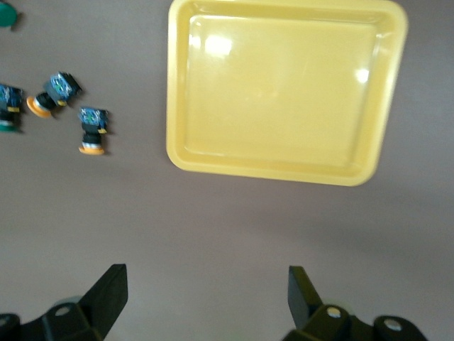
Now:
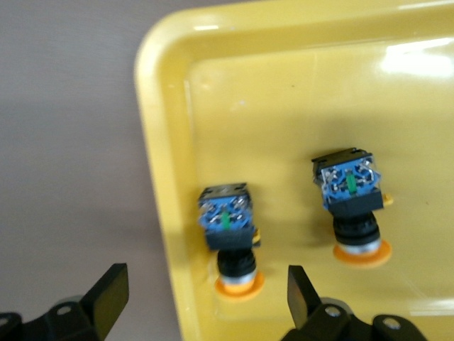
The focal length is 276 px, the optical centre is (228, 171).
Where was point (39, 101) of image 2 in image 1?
[116, 19]
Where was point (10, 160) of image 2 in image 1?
[95, 47]
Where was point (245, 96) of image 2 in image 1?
[213, 32]
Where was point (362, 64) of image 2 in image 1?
[266, 25]
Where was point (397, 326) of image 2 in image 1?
on the gripper
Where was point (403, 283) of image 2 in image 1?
[279, 143]
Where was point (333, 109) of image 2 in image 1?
[252, 45]
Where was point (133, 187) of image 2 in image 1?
[154, 71]
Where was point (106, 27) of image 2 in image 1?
out of view
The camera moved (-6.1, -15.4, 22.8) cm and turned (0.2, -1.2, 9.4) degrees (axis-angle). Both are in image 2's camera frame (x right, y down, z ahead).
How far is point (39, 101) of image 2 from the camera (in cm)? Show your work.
Match in image 1: (116, 19)
Lens distortion: small
With the camera's turn undone = (116, 19) rotated by (-0.2, 1.2, -9.4) degrees = (100, 41)
Parallax in x = 100 − 39 = 61 px
Pixels from centre = 100 − 228 = -128 px
Depth = (focal length × move right − pixels from centre × move ahead) ÷ parallax = (276 × (-6.1) − (-128) × 22.8) ÷ 61 = (-1683.6 − (-2918.4)) ÷ 61 = 1234.8 ÷ 61 = 20.2 cm
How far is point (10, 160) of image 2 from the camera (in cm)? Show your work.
Match in image 1: (95, 47)
Lens distortion: small
With the camera's turn undone = (95, 47) rotated by (-0.2, 1.2, -9.4) degrees = (84, 72)
Parallax in y = 72 − 160 = -88 px
Pixels from centre = 72 − 171 = -99 px
Depth = (focal length × move down − pixels from centre × move ahead) ÷ parallax = (276 × (-15.4) − (-99) × 22.8) ÷ (-88) = (-4250.4 − (-2257.2)) ÷ (-88) = -1993.2 ÷ (-88) = 22.7 cm
